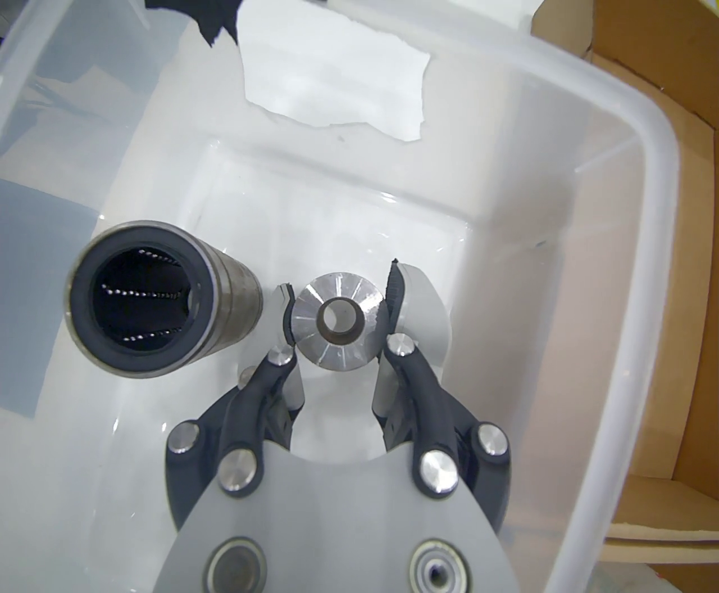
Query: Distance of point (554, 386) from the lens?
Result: 89 millimeters
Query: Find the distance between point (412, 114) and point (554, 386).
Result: 115 millimeters
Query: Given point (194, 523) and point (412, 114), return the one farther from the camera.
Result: point (412, 114)
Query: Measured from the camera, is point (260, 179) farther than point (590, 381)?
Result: yes
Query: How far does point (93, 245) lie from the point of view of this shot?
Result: 84 millimeters
